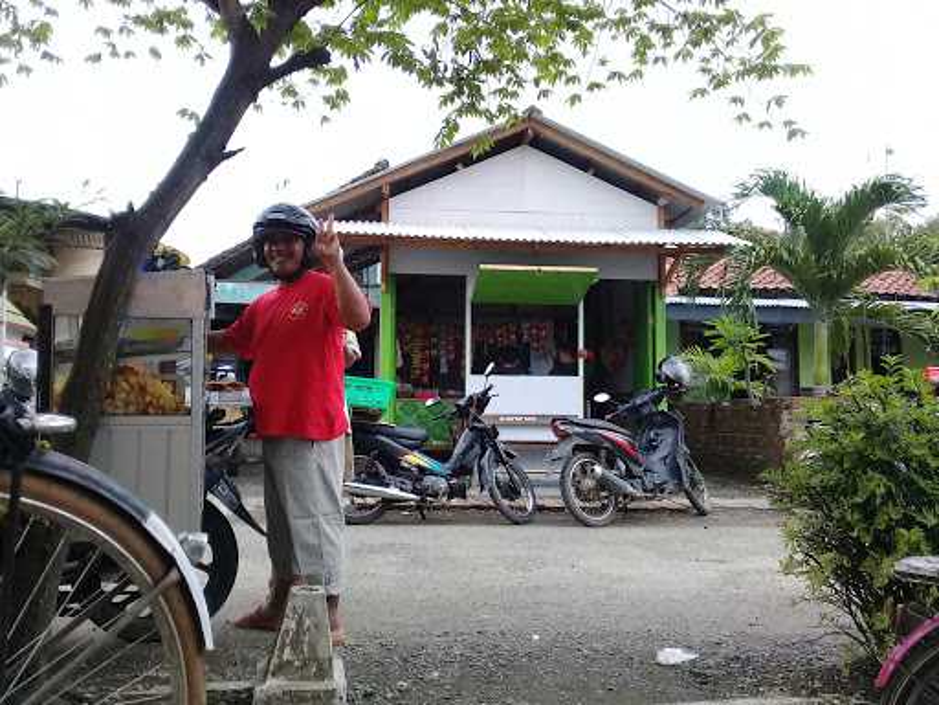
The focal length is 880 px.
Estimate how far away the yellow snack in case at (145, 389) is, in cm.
345.7
